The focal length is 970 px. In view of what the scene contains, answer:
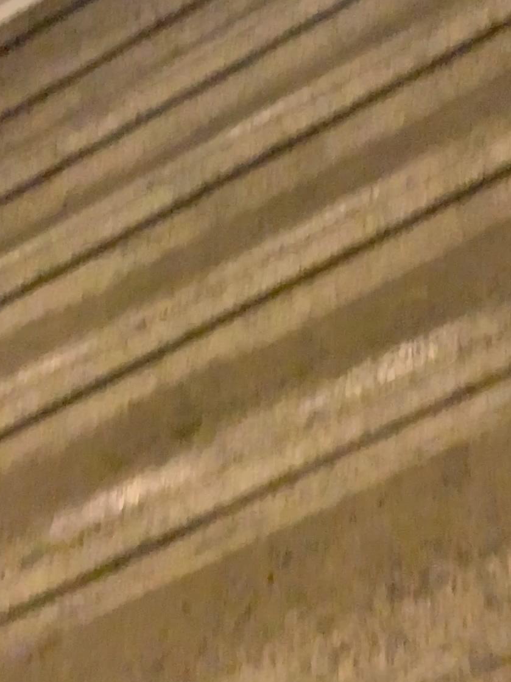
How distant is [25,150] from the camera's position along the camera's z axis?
7.75 feet

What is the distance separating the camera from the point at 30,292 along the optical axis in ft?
6.71

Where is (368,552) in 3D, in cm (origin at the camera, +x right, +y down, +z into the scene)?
(15, 27, 128)

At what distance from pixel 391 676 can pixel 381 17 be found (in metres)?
1.32

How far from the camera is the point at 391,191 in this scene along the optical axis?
5.57ft

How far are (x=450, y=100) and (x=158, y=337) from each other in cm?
68

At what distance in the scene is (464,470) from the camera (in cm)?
134

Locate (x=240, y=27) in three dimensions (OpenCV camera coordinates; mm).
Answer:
(-35, -718, 2197)

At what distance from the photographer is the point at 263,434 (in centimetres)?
145

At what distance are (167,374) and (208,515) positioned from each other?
30 cm

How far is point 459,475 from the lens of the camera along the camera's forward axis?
1.34 m

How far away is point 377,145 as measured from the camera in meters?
1.76

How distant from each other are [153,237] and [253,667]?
0.98 metres

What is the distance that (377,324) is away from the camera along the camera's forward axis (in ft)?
5.03

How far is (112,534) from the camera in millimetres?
1529

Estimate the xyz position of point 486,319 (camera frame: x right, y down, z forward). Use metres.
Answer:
(0.33, -0.03, 1.37)
